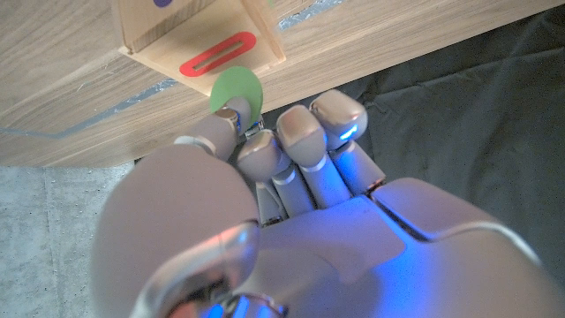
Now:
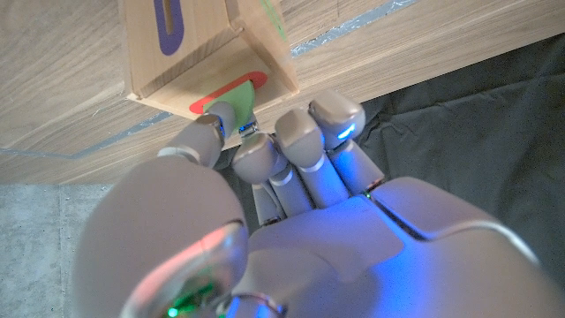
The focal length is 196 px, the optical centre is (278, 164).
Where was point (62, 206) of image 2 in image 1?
[48, 189]
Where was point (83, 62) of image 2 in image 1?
[66, 30]
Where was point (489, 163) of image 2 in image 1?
[462, 140]
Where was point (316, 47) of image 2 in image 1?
[300, 22]
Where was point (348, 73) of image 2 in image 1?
[332, 51]
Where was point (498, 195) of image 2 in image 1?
[469, 169]
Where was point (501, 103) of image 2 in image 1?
[476, 83]
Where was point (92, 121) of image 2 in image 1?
[76, 96]
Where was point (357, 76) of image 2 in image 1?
[341, 54]
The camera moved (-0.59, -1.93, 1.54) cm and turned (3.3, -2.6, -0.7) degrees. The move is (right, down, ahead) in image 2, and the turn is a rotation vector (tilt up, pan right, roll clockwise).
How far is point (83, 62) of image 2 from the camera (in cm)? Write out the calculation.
Same point in image 1: (66, 30)
Lens distortion: small, but non-square pixels can throw off triangulation
Depth ≈ 19.9 cm
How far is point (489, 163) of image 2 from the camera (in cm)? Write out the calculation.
Same point in image 1: (462, 140)
Lens distortion: small
With the camera's turn undone = (462, 140) rotated by (-3.3, 2.6, 0.7) degrees = (479, 153)
Parallax in x = 479 − 489 = -10 px
Pixels from centre = 479 − 278 = 201 px
Depth = (focal length × move right − pixels from centre × move ahead) ÷ parallax = (196 × (-0.59) − 201 × 1.54) ÷ (-10) = (-115.64 − 309.54) ÷ (-10) = -425.18 ÷ (-10) = 42.5 cm
